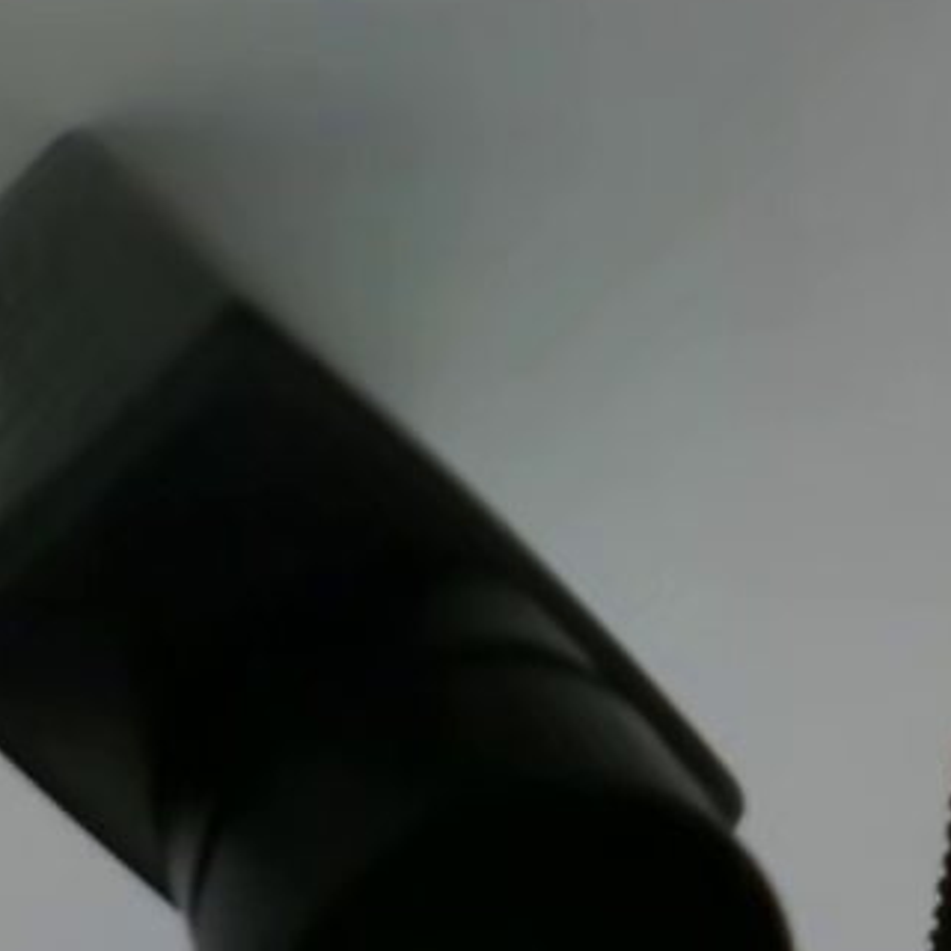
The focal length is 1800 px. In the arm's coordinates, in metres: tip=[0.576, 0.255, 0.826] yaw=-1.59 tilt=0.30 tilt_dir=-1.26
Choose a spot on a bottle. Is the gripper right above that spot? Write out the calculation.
Bottle: pixel (257, 634)
Going straight down, the gripper lands at: (384, 786)
Offset right in the image ≈ -0.006 m
Offset up in the image ≈ 0.009 m
Image right, in the arm's axes = (cos(yaw), sin(yaw)) = (cos(-1.59), sin(-1.59)) = (-0.019, -1.000)
Image up, in the arm's axes = (-sin(yaw), cos(yaw)) = (1.000, -0.019)
Move = offset right · image right + offset up · image up = -0.006 · (-0.019, -1.000) + 0.009 · (1.000, -0.019) = (0.009, 0.006) m
Target = tip + move = (0.576, 0.255) + (0.009, 0.006) = (0.585, 0.261) m
Distance to move = √(0.009² + 0.006²) = 0.011 m
Lined up (within 0.02 m)? 0.011 < 0.02, so yes
